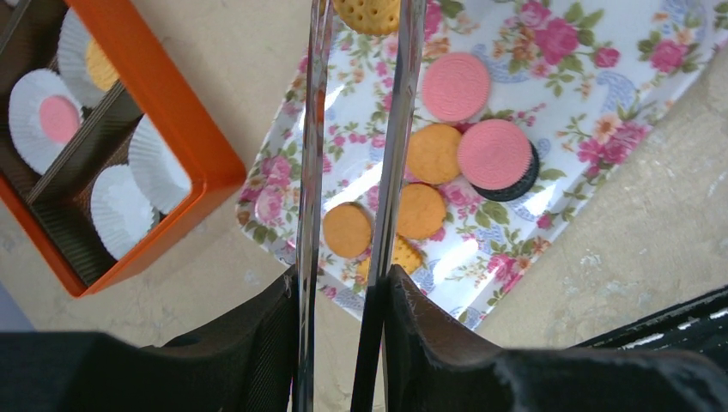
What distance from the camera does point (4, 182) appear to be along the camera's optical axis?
0.343 metres

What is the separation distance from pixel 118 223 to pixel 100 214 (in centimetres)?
1.8

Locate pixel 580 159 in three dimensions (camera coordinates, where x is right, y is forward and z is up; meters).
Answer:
(0.136, 0.236, 0.032)

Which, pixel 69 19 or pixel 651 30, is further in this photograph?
pixel 69 19

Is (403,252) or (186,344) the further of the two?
(403,252)

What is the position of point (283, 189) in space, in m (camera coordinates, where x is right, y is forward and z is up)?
(-0.071, 0.307, 0.017)

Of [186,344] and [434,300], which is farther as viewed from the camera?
[434,300]

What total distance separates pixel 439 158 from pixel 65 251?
1.173ft

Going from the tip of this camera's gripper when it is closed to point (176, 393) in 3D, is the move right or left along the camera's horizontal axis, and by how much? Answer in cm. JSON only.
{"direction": "left", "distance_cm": 1.8}

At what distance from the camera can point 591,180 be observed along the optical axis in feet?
0.749

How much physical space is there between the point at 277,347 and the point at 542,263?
0.734 feet

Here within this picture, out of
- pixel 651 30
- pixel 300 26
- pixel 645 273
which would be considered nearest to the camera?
pixel 651 30

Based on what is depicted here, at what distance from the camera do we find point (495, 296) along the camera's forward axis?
261 millimetres

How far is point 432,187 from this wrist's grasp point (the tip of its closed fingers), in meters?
0.135

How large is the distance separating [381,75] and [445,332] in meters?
0.217

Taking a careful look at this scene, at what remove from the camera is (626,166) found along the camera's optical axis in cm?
23.2

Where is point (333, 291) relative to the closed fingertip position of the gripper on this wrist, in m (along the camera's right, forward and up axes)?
(-0.022, 0.157, -0.043)

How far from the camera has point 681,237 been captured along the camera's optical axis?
0.761 feet

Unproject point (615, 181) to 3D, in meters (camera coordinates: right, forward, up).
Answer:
(0.159, 0.236, 0.018)

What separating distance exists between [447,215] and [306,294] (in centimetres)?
15.9

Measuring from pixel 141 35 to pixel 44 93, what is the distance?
0.137 meters

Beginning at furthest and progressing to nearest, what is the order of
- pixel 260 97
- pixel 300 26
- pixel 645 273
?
pixel 260 97, pixel 300 26, pixel 645 273

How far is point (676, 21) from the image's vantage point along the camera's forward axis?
206mm

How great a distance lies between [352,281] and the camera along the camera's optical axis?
0.308 metres

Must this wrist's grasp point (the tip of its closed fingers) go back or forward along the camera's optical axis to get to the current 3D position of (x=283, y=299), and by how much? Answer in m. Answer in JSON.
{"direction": "back", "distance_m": 0.045}

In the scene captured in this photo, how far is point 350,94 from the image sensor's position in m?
0.271

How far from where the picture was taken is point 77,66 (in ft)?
1.065
